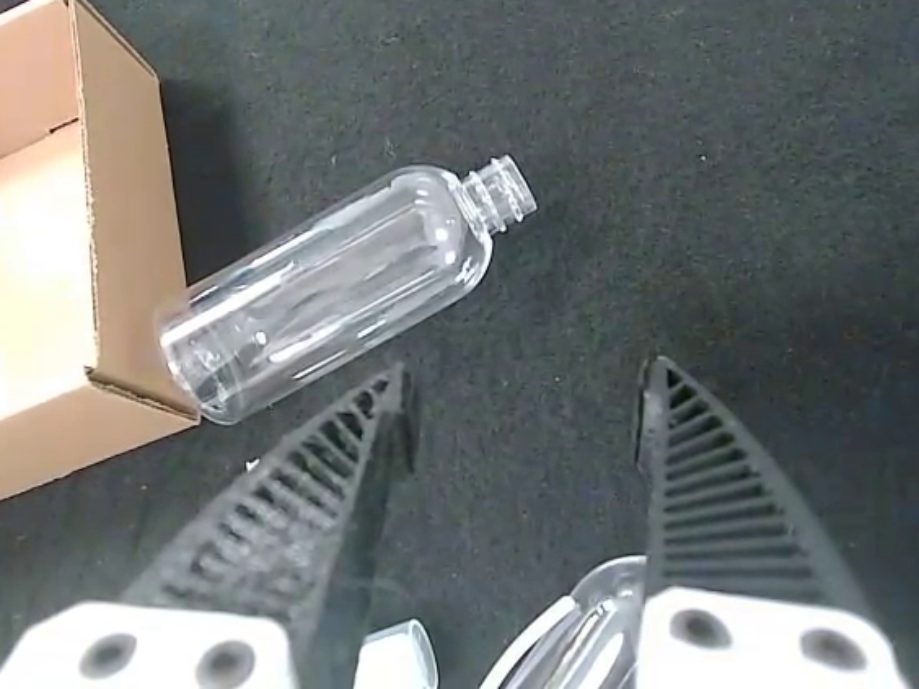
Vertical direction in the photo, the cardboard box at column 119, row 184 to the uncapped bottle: down.
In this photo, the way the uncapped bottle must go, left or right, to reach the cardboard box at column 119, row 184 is left.
